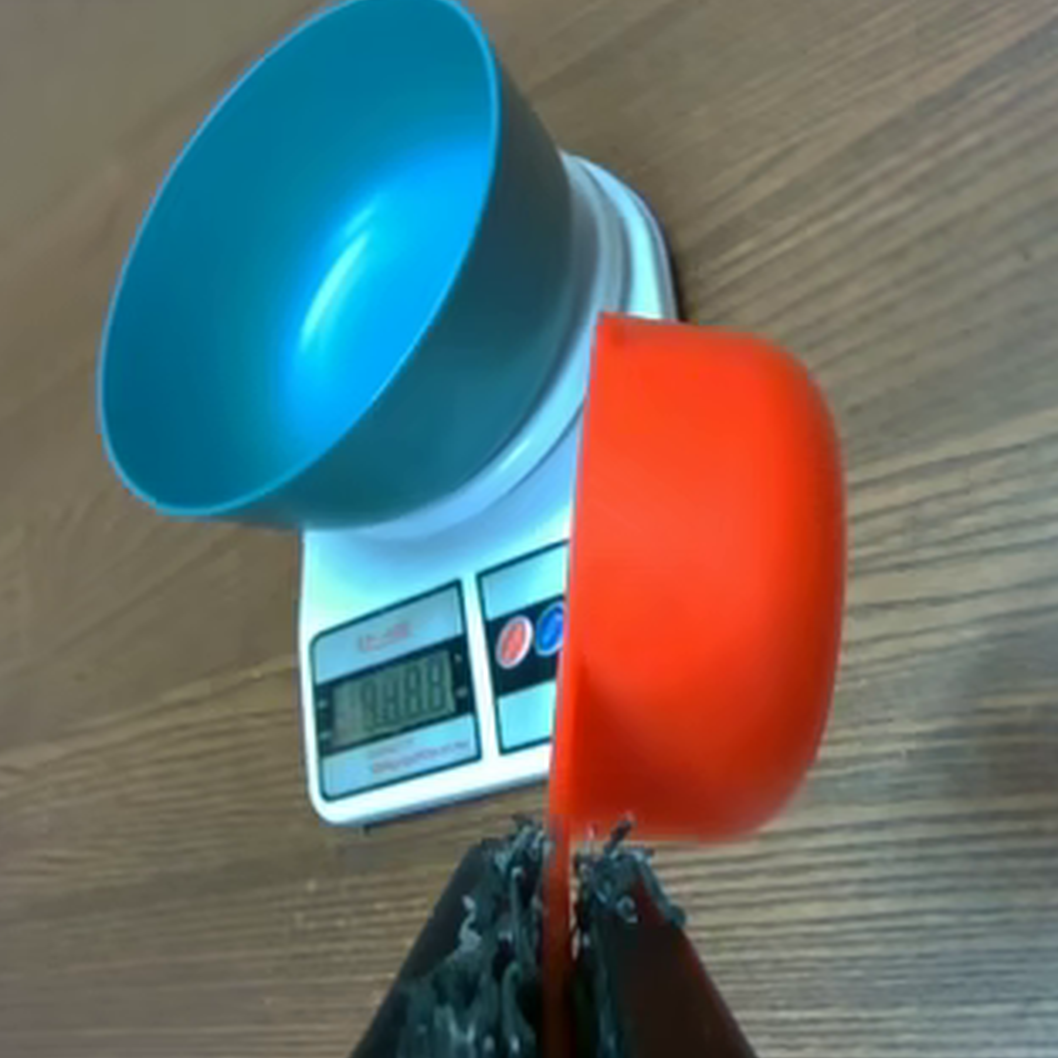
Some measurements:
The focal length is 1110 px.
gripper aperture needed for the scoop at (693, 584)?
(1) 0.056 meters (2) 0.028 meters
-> 2
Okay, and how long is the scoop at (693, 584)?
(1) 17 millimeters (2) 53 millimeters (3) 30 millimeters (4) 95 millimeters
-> 2
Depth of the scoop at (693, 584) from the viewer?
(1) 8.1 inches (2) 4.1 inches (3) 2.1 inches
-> 2
